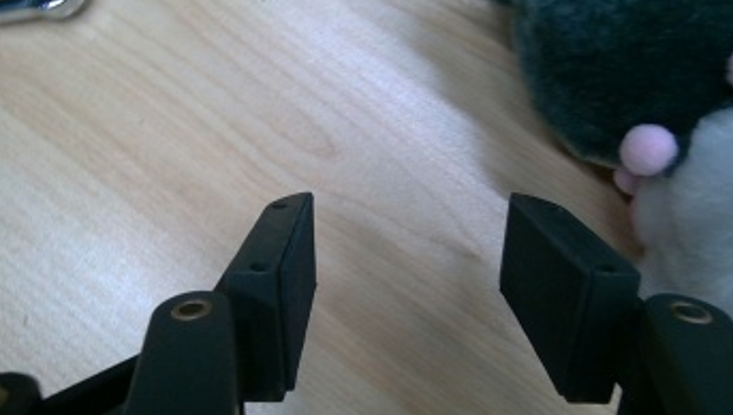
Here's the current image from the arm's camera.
Operator: Find the depth of the point at (531, 182).
Robot: 124 mm
Operator: Guess how far the point at (392, 247) is from the lens.
Robot: 121 mm
Operator: Give the depth of the point at (216, 223) relative to the camera.
Robot: 124 mm
Operator: closest to cam between the point at (719, 125) and the point at (313, 189)?
Robot: the point at (719, 125)
Operator: Would you say the point at (244, 304) is behind the point at (300, 386), depth-wise, from the camera's view?
Robot: nope
Operator: Using depth, how far is the point at (216, 223) from the point at (300, 386)?
Robot: 47 mm
